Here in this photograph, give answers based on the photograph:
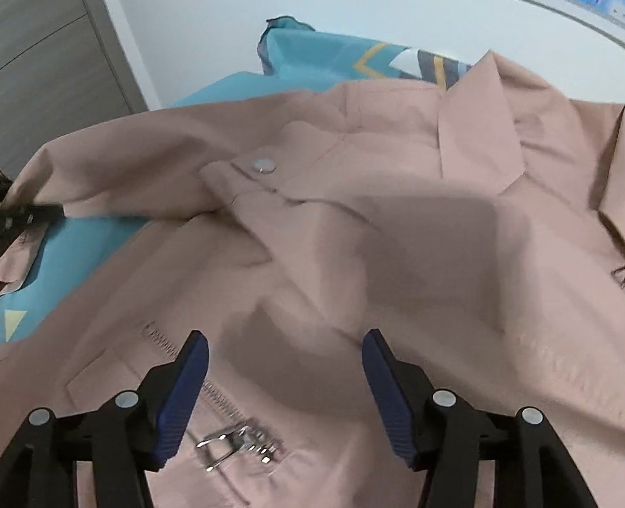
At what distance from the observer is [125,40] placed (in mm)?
848

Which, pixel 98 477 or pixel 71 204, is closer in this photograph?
pixel 98 477

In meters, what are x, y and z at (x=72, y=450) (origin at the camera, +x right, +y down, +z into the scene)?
(-0.055, 0.046, 0.048)

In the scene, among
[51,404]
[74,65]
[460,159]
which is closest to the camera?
[51,404]

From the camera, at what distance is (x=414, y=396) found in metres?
0.074

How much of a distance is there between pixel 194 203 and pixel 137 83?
1.239m

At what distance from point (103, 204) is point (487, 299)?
0.261 metres

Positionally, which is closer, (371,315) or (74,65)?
(371,315)

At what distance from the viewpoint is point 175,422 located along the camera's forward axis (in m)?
0.069

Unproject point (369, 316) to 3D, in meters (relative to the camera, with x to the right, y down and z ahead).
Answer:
(0.025, 0.027, 0.137)

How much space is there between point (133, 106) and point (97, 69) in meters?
0.238

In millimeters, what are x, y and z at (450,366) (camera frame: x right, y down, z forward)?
(58, 45, 117)

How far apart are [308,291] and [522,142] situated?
0.198 m

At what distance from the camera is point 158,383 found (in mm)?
74

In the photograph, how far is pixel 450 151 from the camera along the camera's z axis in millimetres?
196

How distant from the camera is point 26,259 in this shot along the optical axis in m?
0.189

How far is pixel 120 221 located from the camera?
0.672 feet

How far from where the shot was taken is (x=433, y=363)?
11.9 cm

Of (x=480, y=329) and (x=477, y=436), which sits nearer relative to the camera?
(x=477, y=436)

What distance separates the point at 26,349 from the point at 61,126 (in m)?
1.183

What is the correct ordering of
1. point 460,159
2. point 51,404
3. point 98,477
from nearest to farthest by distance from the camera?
point 98,477 < point 51,404 < point 460,159

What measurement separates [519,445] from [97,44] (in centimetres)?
140.6

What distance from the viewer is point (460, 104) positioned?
0.708 feet
